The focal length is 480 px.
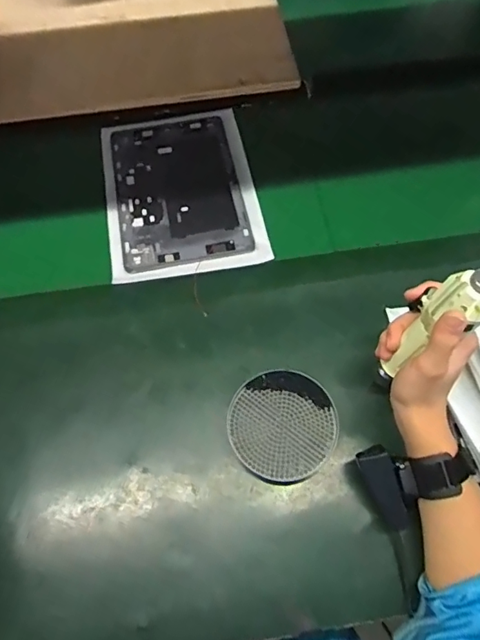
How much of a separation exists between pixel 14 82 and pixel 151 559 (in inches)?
28.02

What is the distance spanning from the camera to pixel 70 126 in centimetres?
72.2

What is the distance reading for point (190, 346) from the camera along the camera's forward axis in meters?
0.55

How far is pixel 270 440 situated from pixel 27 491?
0.834 ft

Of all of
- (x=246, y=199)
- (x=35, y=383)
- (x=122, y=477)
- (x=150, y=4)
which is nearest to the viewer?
(x=122, y=477)

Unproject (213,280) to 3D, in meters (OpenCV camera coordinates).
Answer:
(-0.032, -0.047, 0.582)

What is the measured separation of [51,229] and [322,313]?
364 mm

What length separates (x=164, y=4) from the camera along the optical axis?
82.0cm

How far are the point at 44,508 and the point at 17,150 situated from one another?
0.52 metres

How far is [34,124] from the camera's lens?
731 mm

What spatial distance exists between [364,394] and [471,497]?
15.4 centimetres

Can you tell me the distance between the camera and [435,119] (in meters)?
0.85

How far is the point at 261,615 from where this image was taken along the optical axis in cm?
44.1

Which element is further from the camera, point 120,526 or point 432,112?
point 432,112

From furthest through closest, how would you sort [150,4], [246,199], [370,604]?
[150,4] → [246,199] → [370,604]

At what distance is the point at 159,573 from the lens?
0.46 meters

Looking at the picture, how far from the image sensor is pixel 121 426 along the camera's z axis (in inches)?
20.45

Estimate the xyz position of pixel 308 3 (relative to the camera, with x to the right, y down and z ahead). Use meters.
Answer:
(0.123, -0.573, 0.874)

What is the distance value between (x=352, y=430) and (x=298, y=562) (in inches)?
5.59

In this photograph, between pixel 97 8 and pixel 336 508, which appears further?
pixel 97 8

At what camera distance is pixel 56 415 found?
1.744 feet

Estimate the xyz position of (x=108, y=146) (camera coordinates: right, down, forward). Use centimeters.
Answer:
(-19.0, -25.1, 69.8)

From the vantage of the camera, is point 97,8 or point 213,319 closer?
point 213,319
